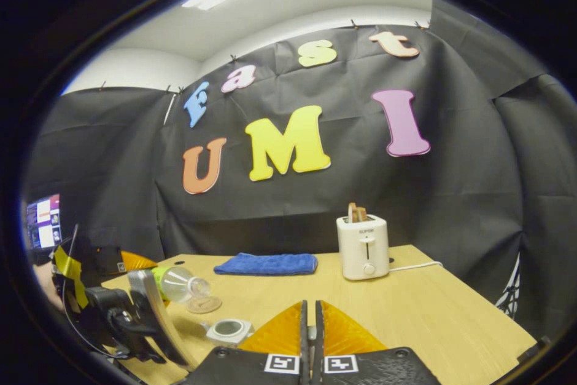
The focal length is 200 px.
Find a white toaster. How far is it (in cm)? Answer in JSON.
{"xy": [363, 243], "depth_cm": 45.0}
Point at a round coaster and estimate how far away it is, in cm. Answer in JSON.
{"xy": [202, 305], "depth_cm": 36.1}
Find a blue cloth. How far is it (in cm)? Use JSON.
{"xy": [284, 264], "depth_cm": 60.3}
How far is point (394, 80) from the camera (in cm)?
54.7
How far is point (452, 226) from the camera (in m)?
0.571
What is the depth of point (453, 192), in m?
0.552
